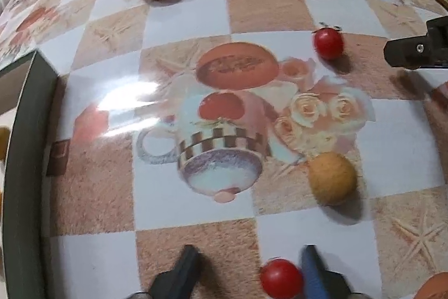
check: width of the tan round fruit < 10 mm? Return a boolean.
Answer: False
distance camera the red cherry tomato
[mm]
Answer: About 108 mm.
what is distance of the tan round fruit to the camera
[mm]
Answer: About 115 mm.
